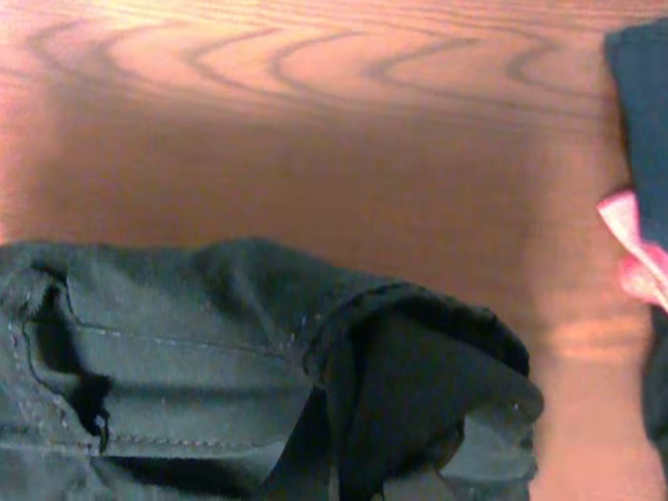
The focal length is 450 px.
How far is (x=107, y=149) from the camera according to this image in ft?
1.586

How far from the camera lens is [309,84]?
452 mm

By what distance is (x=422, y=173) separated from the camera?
1.378ft

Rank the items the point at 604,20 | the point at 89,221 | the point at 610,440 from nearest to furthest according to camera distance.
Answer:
the point at 610,440, the point at 604,20, the point at 89,221

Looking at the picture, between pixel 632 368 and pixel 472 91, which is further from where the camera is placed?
pixel 472 91

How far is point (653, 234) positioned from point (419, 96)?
235 millimetres

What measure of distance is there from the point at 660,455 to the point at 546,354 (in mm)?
116

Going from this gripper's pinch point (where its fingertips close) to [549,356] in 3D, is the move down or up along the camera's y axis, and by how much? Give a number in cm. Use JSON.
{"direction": "down", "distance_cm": 5.7}

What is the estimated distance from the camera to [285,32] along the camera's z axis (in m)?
0.465

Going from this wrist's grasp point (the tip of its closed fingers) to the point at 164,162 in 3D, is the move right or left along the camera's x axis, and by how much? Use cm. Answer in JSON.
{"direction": "left", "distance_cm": 17.7}

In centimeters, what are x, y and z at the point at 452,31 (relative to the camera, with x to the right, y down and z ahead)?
(11.6, -21.4, 43.3)

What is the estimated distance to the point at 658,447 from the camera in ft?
1.152

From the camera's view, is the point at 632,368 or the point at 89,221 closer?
the point at 632,368

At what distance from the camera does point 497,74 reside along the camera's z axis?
1.376 feet

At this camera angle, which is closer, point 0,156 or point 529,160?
point 529,160

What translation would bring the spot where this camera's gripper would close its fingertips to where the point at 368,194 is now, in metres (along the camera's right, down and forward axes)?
(0.029, -0.088, 0.332)

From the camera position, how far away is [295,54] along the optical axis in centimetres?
45.9

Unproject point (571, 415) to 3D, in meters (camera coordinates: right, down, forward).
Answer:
(0.199, 0.139, 0.370)

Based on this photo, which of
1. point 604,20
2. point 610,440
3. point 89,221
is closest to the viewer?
point 610,440

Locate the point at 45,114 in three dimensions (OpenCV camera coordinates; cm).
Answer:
(-31.6, -14.9, 50.3)

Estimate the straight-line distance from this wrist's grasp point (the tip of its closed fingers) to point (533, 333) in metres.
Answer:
0.337

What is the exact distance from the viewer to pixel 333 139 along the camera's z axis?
440mm

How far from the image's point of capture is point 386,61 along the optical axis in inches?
17.36

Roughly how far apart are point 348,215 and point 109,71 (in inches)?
12.27

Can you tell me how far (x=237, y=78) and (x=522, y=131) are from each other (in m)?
0.288

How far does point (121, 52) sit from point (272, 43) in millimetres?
170

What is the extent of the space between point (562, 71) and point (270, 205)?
302 millimetres
